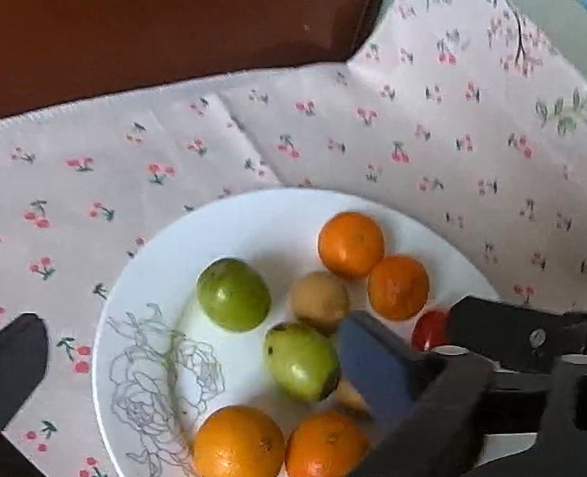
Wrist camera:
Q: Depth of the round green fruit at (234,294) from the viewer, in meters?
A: 0.250 m
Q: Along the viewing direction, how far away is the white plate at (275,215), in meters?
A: 0.304 m
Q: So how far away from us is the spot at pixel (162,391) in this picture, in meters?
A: 0.231 m
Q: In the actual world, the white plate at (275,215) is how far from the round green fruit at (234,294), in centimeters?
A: 6.7 cm
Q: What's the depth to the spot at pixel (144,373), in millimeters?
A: 232 mm
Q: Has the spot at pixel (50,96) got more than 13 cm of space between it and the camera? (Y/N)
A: Y
